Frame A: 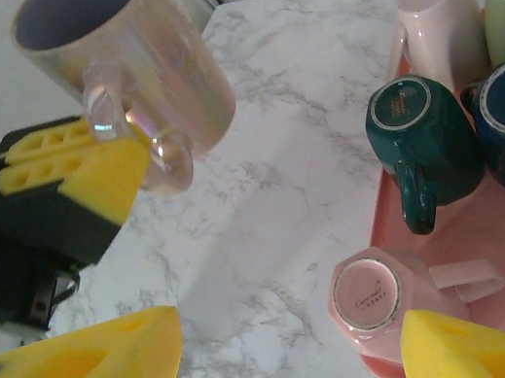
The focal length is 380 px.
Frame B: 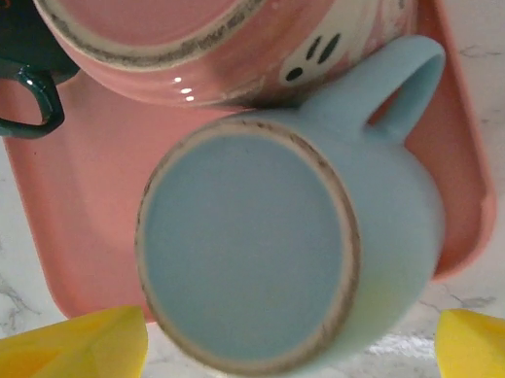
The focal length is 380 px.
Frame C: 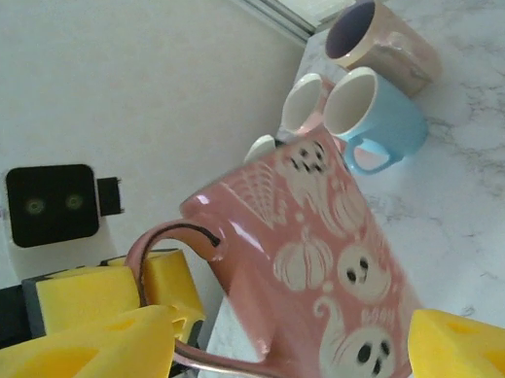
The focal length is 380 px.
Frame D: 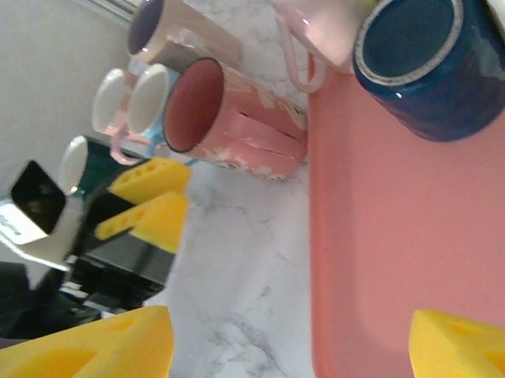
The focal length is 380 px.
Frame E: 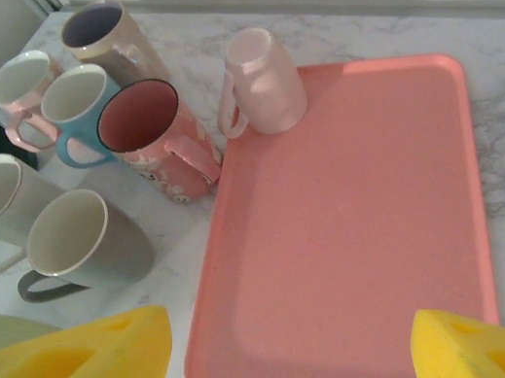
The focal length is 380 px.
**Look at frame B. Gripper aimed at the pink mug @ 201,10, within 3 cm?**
nope

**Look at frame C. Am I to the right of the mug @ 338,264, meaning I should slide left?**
nope

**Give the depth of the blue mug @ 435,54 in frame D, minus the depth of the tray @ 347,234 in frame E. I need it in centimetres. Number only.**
-16.0

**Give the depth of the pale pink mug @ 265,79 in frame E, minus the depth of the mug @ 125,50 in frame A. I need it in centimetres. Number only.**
20.2

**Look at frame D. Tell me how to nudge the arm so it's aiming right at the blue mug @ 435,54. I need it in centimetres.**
right: 8.2 and up: 4.6

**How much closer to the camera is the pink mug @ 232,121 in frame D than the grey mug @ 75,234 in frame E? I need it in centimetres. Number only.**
8.1

